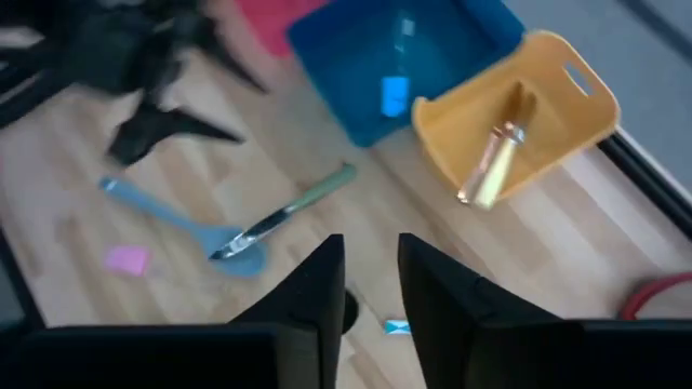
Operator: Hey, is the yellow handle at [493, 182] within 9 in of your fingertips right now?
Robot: No
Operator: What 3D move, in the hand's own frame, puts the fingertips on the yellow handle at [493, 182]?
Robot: Right 5.7 in; down 2.6 in; forward 10.0 in
